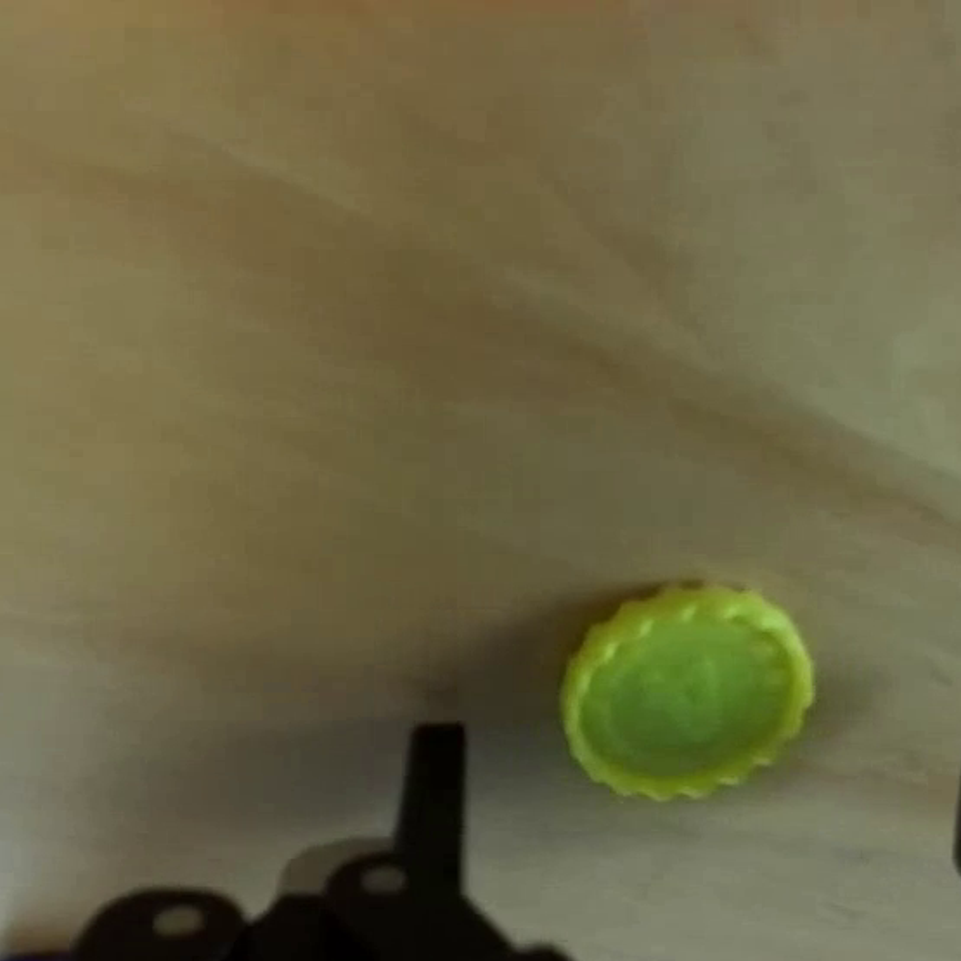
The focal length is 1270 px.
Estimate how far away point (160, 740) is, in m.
0.161
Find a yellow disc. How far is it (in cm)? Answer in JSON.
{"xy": [688, 686], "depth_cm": 15.9}
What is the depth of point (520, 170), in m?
0.122
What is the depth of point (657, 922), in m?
0.196
